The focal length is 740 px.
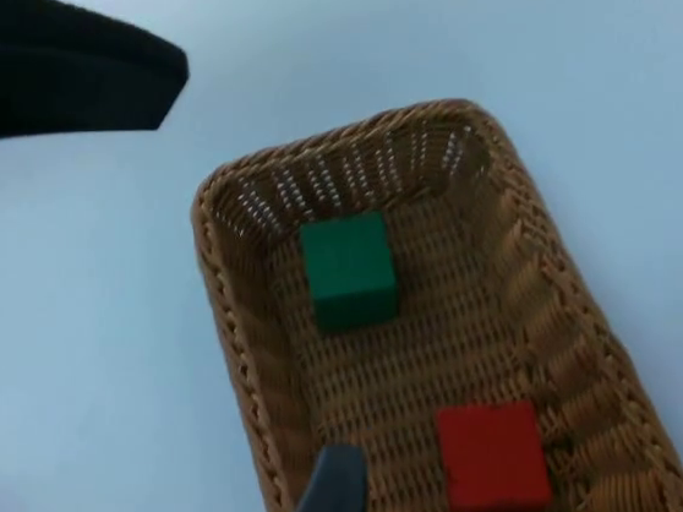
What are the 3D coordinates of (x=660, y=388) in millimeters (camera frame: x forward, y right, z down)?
(436, 185, 77)

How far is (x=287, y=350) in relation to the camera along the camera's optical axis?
1.479 ft

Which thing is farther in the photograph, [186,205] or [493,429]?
[186,205]

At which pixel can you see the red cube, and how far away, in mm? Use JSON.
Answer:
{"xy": [493, 457], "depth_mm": 365}

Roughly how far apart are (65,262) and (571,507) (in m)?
0.352

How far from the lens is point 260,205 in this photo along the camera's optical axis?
1.548 ft

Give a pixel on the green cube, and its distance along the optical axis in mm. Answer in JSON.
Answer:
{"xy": [349, 270], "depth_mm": 419}

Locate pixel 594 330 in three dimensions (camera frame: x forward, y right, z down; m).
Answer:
(0.387, 0.130, 0.038)

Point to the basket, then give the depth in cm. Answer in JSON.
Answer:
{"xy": [228, 282], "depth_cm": 42.0}

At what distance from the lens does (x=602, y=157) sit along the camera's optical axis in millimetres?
507

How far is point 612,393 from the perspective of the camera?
14.88 inches

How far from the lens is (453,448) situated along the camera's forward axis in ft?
1.211

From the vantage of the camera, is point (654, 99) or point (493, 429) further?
point (654, 99)

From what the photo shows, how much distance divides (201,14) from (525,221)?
320 millimetres

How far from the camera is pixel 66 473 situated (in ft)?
1.448

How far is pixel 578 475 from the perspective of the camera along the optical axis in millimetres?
405

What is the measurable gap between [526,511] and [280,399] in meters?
0.141

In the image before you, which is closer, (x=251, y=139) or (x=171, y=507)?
(x=171, y=507)

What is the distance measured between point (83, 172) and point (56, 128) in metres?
0.403

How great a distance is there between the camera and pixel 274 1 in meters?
0.592
